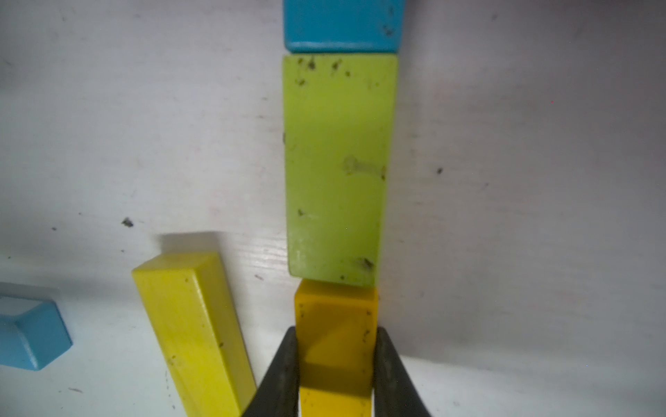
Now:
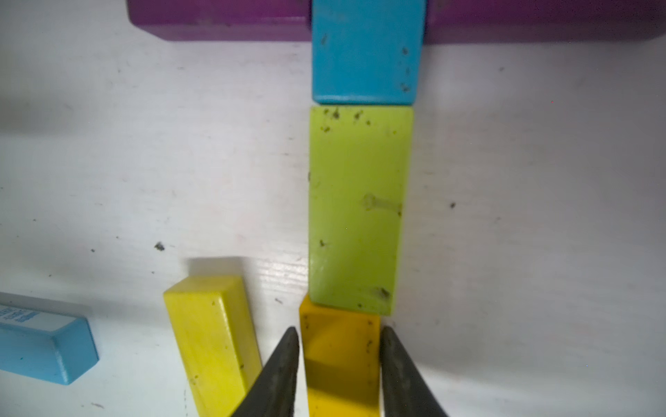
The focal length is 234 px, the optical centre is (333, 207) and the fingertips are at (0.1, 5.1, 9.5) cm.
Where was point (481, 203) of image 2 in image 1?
[470, 168]
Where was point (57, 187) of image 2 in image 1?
[5, 158]
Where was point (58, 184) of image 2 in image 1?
[6, 154]
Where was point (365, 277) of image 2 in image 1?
[347, 248]
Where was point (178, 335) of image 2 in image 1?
[151, 314]
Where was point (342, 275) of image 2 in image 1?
[322, 246]
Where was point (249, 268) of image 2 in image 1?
[226, 243]
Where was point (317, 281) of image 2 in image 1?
[297, 254]
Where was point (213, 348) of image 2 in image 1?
[189, 327]
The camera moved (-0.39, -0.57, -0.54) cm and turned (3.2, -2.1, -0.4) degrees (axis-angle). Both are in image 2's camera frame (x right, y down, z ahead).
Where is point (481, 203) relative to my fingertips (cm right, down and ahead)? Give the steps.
Same point in image 1: (470, 168)
Lens distortion: small, but non-square pixels can throw off triangulation
Depth ≈ 7.9 cm
Right of the camera = (x − centre x) × depth ÷ focal length = (481 − 333) × 7.9 ÷ 234 = 5.0 cm
Down from the camera = (y − centre y) × depth ÷ focal length = (203 − 207) × 7.9 ÷ 234 = -0.1 cm
Offset = (right, down, depth) − fingertips = (5.0, -0.1, 7.9) − (0.1, 5.1, 9.5) = (4.9, -5.2, -1.6) cm
Between the fingers? no
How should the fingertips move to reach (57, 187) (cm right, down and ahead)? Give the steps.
Same point in image 1: (5, 158)
Lens distortion: small
Without the rotation = (5, 158) rotated by (-3.2, 2.1, 0.4) degrees = (32, 171)
Disparity in x = 32 − 57 = -25 px
Pixels from centre = 32 − 333 = -301 px
Depth = (focal length × move right − pixels from centre × move ahead) ÷ disparity = (234 × (-0.39) − (-301) × (-0.54)) ÷ (-25) = (-91.26 − 162.54) ÷ (-25) = -253.8 ÷ (-25) = 10.2 cm
Right of the camera = (x − centre x) × depth ÷ focal length = (57 − 333) × 10.2 ÷ 234 = -12.0 cm
Down from the camera = (y − centre y) × depth ÷ focal length = (187 − 207) × 10.2 ÷ 234 = -0.9 cm
Offset = (right, down, depth) − fingertips = (-12.0, -0.9, 10.2) − (0.1, 5.1, 9.5) = (-12.1, -6.0, 0.7) cm
Between the fingers? no
